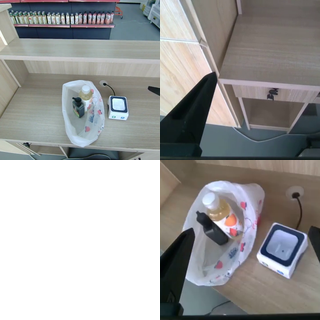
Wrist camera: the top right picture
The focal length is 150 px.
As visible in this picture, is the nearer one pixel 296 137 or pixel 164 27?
pixel 164 27

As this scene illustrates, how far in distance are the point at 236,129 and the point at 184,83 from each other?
62.4cm

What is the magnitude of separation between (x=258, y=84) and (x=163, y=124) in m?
0.373

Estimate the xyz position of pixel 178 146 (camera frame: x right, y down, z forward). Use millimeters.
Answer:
(-27, 30, 70)

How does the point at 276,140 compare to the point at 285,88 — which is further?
the point at 276,140

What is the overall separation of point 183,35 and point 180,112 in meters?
0.334

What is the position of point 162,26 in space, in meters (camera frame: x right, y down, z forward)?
(-0.178, -0.125, 0.373)

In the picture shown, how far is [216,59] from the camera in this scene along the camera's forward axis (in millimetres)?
486

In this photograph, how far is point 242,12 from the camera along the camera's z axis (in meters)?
0.640

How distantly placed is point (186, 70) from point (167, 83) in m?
0.161

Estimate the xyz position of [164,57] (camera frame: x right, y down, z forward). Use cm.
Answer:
(-22.6, -6.6, 48.2)

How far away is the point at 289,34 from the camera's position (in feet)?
1.773

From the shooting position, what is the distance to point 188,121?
86 millimetres

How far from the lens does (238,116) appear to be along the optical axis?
93.1 centimetres

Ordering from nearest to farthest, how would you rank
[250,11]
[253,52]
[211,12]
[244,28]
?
1. [211,12]
2. [253,52]
3. [244,28]
4. [250,11]

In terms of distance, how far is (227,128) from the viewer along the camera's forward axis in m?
1.098

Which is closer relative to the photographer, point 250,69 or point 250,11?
point 250,69

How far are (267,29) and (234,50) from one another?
0.516 feet

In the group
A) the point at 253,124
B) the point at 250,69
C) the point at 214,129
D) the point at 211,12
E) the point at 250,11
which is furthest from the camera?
the point at 214,129

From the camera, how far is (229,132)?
1.078 m

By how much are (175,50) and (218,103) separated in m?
0.344

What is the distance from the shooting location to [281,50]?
49.8cm

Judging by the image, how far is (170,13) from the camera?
33.7cm
